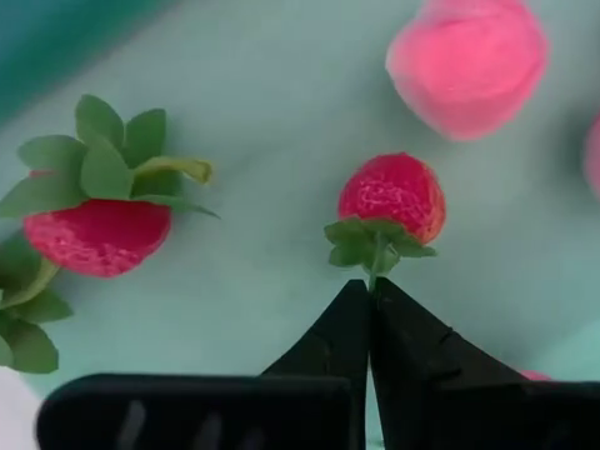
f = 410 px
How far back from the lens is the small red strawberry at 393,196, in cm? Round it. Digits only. 10
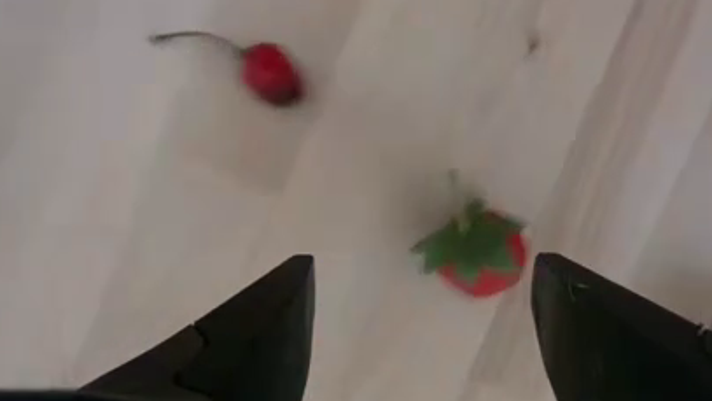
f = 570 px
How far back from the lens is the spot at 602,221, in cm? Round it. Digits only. 23
